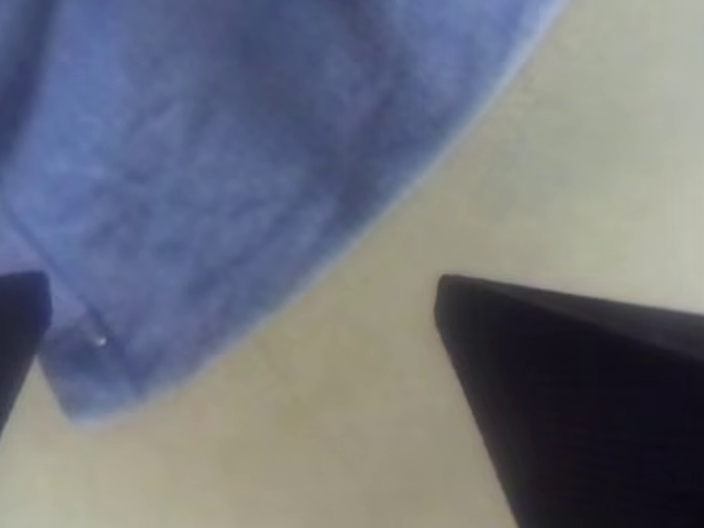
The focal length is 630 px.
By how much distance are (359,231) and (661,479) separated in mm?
94

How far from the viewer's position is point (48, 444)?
0.578ft

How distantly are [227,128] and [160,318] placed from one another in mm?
52

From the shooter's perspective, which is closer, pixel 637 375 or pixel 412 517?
pixel 637 375

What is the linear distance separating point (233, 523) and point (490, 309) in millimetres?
106

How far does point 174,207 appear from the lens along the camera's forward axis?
0.503 ft

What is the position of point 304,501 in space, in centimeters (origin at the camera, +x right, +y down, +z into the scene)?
(-1.0, 6.2, 15.4)

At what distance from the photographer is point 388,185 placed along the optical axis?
0.14 metres

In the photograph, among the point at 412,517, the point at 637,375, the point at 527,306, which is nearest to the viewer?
the point at 637,375

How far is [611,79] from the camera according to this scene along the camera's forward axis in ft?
0.41

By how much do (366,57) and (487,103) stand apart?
0.097 feet

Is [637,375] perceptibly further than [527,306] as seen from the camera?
No

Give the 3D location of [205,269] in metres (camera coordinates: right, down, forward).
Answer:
(-0.036, 0.002, 0.153)

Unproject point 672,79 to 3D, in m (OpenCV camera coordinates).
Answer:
(0.072, -0.036, 0.121)

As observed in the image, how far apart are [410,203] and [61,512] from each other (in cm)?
14.7

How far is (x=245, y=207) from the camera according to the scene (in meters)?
0.15

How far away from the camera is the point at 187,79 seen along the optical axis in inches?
5.89

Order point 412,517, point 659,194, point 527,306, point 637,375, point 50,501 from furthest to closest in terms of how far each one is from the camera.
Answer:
point 50,501
point 412,517
point 659,194
point 527,306
point 637,375

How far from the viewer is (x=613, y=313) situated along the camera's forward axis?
7.3 centimetres

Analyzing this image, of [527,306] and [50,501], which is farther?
[50,501]

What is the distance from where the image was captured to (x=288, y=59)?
14.2 centimetres

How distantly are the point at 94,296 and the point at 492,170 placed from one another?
10.7 cm

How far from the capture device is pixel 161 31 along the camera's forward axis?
0.15 meters
